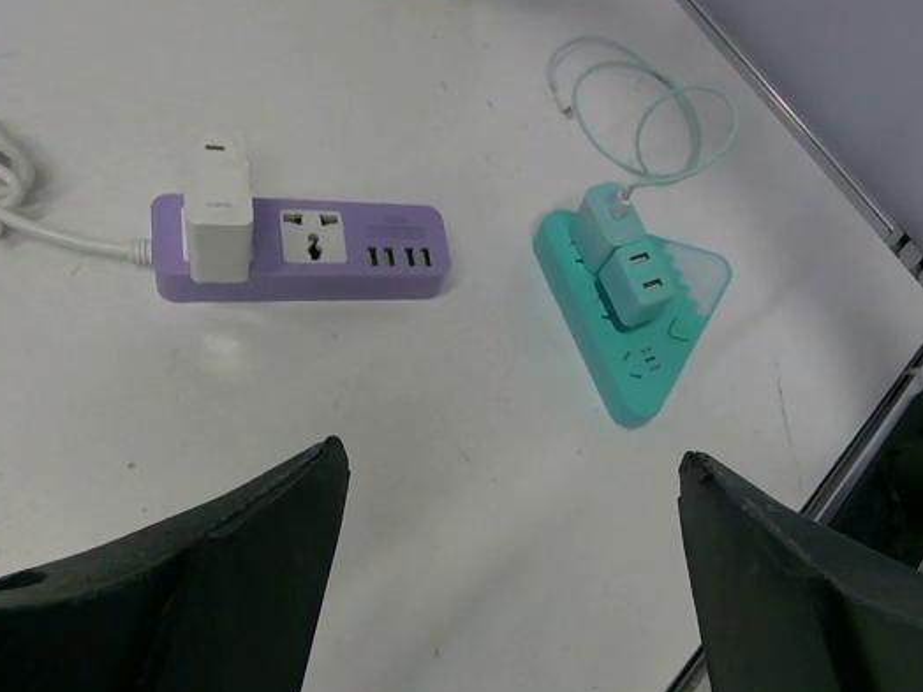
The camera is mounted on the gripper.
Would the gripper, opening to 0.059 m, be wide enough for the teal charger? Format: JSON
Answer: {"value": true}
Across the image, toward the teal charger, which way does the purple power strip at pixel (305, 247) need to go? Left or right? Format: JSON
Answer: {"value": "right"}
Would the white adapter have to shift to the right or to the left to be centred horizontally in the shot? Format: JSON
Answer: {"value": "right"}
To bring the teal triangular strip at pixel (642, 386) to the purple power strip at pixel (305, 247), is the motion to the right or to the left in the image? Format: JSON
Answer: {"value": "left"}
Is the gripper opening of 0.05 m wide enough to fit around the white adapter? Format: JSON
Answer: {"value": true}
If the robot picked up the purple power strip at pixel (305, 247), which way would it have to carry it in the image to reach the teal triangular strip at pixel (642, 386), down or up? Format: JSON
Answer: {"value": "down"}
